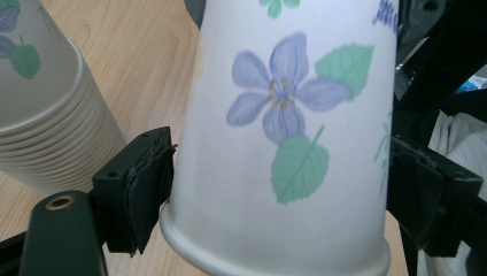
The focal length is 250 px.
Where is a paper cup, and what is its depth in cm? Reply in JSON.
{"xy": [275, 209], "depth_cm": 5.7}
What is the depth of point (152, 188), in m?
0.078
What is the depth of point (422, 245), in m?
0.071
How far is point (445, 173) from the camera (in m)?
0.065
